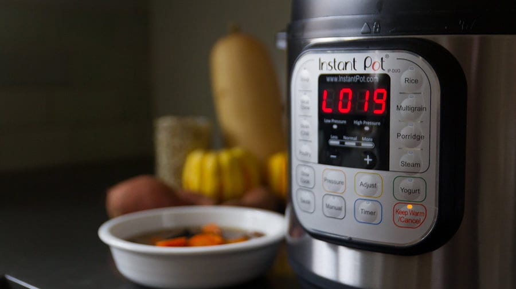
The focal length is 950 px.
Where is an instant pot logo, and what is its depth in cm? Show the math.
Position in the image: (352, 64)
Endpoints: (319, 65), (383, 63)
Apparent span = sqrt((383 - 319)^2 + (65 - 63)^2) = 64 px
Real span: about 5.0 cm
Depth = focal length * real span / apparent span = 950 * 5.0 / 64 = 74.2 cm
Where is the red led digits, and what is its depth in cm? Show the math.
Position in the image: (355, 101)
Endpoints: (322, 102), (386, 101)
Apparent span = sqrt((386 - 322)^2 + (102 - 101)^2) = 64 px
Real span: about 5.0 cm
Depth = focal length * real span / apparent span = 950 * 5.0 / 64 = 74.2 cm
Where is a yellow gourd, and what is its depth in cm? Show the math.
Position in the image: (246, 95)
Endpoints: (230, 33), (264, 163)
Apparent span = sqrt((264 - 230)^2 + (163 - 33)^2) = 134 px
Real span: about 19.5 cm
Depth = focal length * real span / apparent span = 950 * 19.5 / 134 = 138.2 cm
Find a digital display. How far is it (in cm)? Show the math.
Position in the image: (354, 120)
Endpoints: (352, 74), (356, 167)
Apparent span = sqrt((356 - 352)^2 + (167 - 74)^2) = 93 px
Real span: about 7.2 cm
Depth = focal length * real span / apparent span = 950 * 7.2 / 93 = 73.5 cm
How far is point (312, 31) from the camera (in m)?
0.766
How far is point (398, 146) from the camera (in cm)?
72.0
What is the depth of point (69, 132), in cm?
168.2
